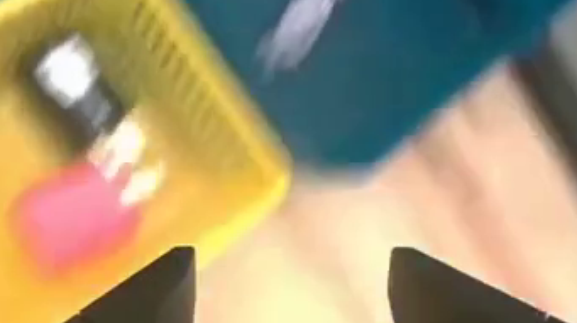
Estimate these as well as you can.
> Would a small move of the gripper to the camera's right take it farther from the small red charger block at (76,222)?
yes
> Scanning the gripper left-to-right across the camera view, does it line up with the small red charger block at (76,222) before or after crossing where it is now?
before
